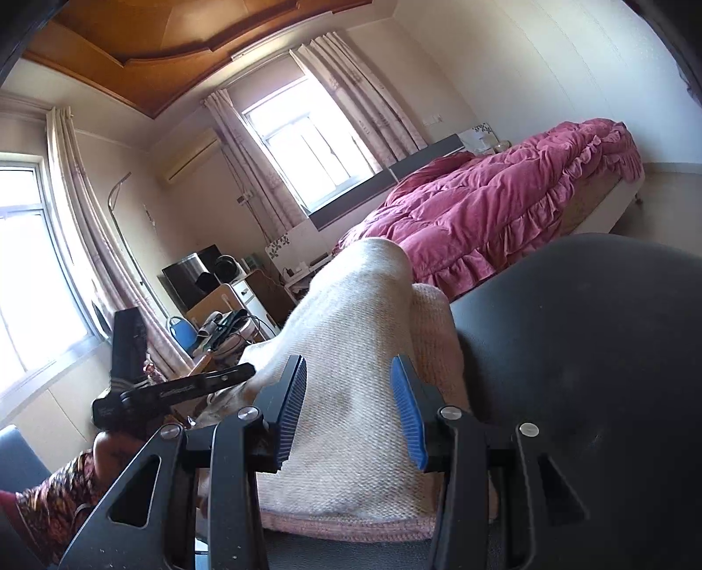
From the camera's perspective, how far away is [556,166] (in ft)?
1.975

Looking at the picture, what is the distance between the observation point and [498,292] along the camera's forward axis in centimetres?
28.8

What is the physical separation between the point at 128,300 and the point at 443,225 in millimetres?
1387

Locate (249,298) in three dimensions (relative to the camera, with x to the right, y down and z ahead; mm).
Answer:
(-735, 95, 1874)

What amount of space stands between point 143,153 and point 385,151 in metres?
2.545

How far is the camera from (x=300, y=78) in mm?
2143

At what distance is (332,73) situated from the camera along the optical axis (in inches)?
83.37

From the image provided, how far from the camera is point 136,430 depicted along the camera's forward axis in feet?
0.494

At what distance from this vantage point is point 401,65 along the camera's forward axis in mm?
2203

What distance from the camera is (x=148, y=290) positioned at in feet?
4.256

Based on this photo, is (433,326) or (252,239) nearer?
(433,326)

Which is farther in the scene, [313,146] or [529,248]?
[313,146]

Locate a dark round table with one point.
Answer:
(593, 351)

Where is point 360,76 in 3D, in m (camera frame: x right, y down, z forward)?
(0.105, -2.131, 2.149)

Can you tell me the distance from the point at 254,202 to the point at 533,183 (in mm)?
2280

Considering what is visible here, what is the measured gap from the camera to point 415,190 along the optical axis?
2015mm

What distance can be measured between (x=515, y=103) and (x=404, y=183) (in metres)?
1.507

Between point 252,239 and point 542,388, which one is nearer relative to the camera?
point 542,388
